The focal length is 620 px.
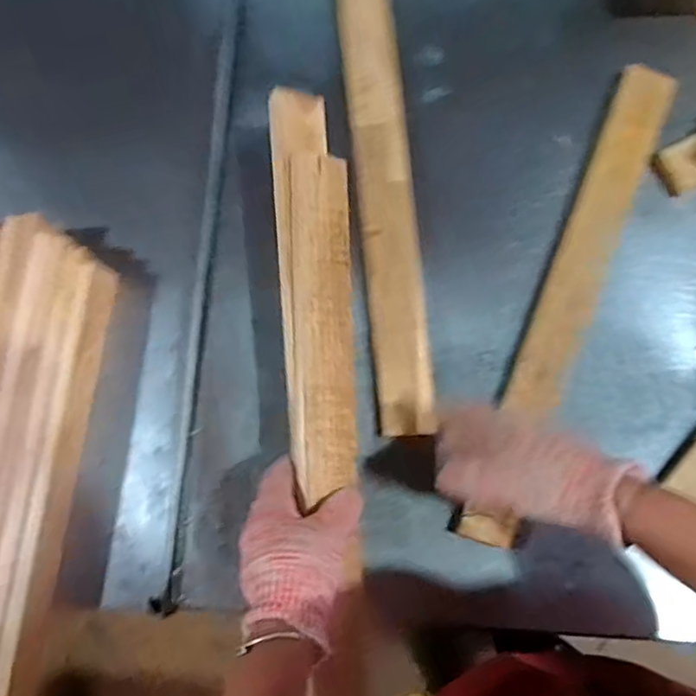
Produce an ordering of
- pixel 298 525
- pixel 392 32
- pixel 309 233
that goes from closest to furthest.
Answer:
pixel 298 525
pixel 309 233
pixel 392 32

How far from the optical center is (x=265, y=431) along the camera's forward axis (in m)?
0.614

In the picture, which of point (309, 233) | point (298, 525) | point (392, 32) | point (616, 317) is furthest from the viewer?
point (392, 32)

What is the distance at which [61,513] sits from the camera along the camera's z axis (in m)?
0.579

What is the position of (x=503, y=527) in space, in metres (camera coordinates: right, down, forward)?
(0.144, 0.167, 0.558)

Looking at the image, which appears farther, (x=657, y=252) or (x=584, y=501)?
(x=657, y=252)

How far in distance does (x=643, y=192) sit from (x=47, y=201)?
24.36 inches

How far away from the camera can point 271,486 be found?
1.666 feet

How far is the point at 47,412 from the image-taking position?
1.899 ft

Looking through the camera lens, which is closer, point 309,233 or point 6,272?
point 309,233

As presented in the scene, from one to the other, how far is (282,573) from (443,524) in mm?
200

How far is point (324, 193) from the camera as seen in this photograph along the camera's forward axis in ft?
1.839

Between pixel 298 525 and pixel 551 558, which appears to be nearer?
pixel 298 525

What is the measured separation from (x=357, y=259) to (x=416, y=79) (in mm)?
215

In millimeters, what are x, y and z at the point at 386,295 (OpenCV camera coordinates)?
(39, -51, 615)

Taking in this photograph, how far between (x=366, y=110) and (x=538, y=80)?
19.0 cm

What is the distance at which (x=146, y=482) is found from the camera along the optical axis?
1.989 ft

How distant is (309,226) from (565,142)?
30.0 centimetres

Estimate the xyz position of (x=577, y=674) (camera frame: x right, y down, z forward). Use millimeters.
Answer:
(247, 352, 635)

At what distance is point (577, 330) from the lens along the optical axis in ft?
1.970

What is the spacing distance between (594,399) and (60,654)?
3.748 ft

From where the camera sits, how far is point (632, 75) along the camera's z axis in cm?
65.0

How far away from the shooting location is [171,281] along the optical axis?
2.124 feet
